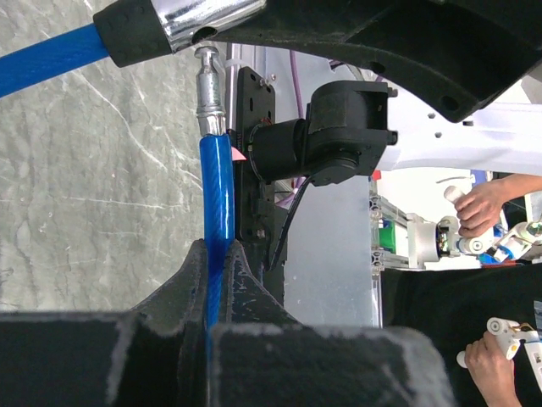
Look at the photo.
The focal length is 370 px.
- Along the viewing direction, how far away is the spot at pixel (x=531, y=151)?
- ~322 mm
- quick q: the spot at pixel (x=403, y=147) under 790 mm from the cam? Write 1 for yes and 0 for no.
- 1
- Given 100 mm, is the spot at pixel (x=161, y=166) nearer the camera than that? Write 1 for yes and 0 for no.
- 0
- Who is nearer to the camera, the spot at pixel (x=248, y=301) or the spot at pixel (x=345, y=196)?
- the spot at pixel (x=248, y=301)
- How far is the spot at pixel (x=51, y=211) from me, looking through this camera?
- ~221 mm
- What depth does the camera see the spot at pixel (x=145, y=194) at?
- ~288 mm
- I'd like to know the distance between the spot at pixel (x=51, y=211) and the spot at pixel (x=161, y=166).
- ~103 mm
